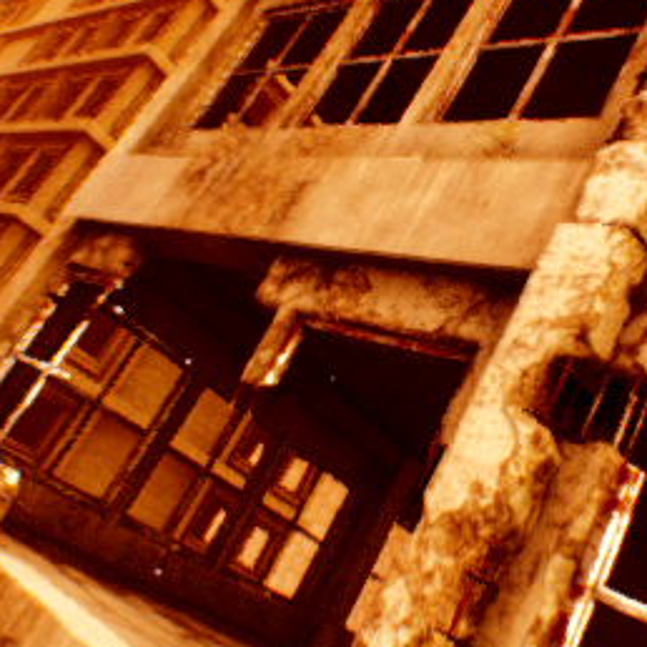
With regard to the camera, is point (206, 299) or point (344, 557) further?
point (344, 557)

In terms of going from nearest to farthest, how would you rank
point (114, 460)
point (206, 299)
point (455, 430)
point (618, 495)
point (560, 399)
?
point (618, 495) → point (560, 399) → point (455, 430) → point (206, 299) → point (114, 460)

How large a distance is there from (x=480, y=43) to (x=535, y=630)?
3.87 m

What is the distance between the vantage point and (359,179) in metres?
4.84

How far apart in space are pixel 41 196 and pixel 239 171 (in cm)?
1905

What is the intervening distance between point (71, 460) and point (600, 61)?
21.6 meters

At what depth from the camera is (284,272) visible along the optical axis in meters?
5.01

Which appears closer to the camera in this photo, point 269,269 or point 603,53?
point 269,269

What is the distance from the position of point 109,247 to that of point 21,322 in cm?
92

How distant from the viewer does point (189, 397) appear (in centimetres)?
797

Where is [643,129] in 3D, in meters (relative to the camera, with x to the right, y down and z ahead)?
(1.52, -0.93, 3.61)

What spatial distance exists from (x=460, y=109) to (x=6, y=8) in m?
38.4

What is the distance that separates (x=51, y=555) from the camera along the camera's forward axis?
6992 mm

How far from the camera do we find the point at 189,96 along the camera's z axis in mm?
7417

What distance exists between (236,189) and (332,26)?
3.46m

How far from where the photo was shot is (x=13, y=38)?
118 feet

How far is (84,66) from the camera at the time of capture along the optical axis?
27.4 m

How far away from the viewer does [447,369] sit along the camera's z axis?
6.38 m

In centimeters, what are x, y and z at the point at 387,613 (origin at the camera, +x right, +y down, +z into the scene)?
(25, 106, 301)

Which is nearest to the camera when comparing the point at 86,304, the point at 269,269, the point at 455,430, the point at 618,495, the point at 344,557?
the point at 618,495

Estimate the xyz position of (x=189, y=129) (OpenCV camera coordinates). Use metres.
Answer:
(-1.15, -1.74, 7.21)

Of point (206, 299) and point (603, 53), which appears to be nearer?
point (603, 53)

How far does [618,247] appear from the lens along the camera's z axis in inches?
130
